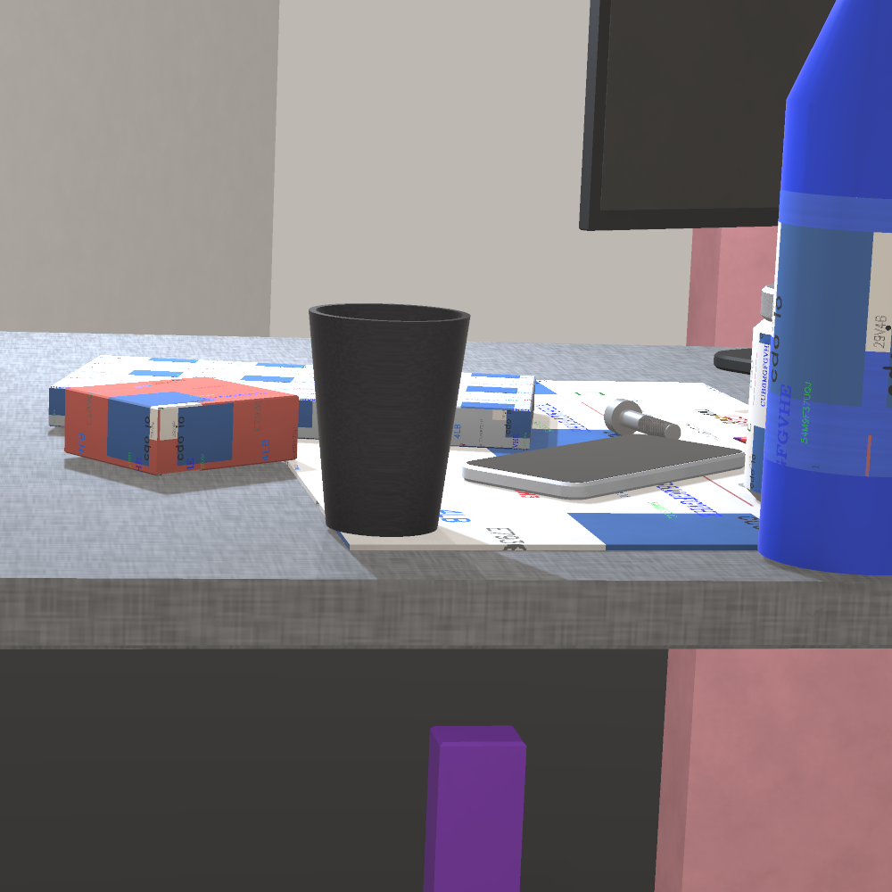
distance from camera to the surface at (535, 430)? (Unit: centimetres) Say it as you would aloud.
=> one hundred twenty-nine centimetres
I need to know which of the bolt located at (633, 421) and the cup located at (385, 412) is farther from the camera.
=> the bolt
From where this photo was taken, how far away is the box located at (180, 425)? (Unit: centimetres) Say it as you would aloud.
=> one hundred eleven centimetres
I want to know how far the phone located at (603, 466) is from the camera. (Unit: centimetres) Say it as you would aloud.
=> one hundred thirteen centimetres
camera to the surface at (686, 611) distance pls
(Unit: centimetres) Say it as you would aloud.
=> ninety-four centimetres
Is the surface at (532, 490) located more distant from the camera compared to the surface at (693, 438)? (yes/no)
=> no
